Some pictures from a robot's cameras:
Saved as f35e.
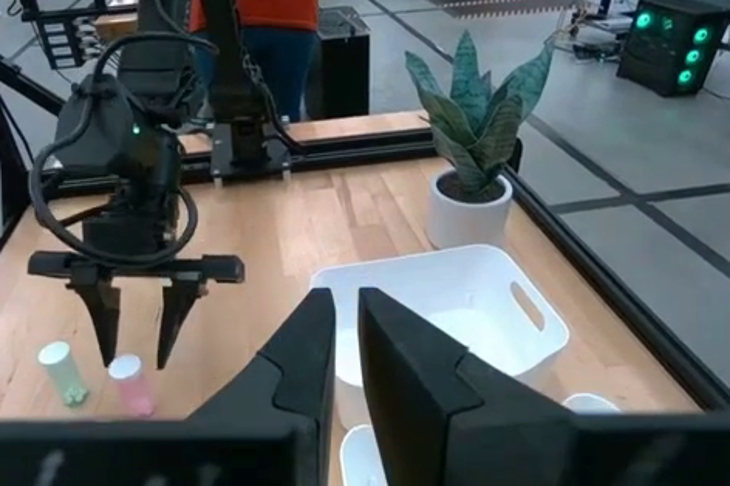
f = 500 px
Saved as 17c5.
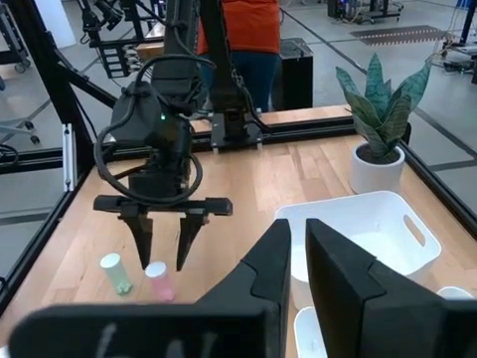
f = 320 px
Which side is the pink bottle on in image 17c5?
left
